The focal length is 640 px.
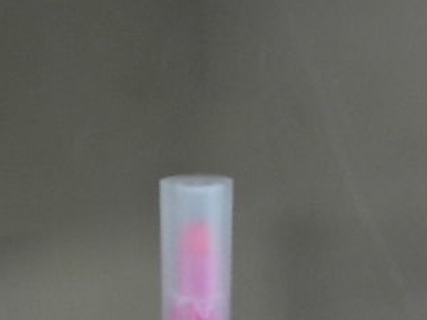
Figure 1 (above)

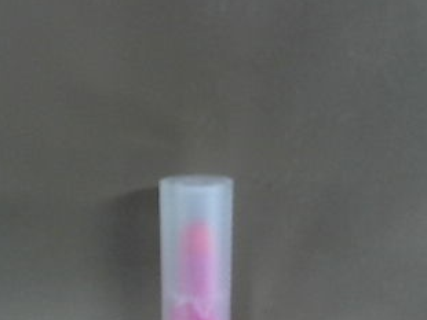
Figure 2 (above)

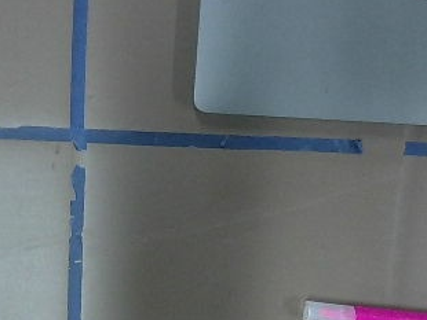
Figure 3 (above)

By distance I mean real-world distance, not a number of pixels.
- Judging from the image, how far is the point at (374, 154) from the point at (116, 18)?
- Around 8.3 in
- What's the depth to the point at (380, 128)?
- Around 19.0 in
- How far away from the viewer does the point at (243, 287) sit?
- Around 18.7 in
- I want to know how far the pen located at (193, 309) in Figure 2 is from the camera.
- Around 5.4 in
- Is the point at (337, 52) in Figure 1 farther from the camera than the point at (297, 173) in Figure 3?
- No
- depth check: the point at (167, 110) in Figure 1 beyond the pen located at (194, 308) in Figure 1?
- Yes
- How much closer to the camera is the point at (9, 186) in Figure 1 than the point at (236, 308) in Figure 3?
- 10.4 in
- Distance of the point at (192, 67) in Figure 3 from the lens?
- Around 18.1 in
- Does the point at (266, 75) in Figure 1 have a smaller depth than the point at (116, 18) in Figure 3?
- Yes
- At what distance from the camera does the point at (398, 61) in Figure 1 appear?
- Around 8.3 in
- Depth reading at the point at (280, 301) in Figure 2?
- Around 6.2 in
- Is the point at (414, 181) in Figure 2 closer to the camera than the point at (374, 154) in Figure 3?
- Yes
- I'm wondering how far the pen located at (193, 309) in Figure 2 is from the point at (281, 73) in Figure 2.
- Around 2.2 in
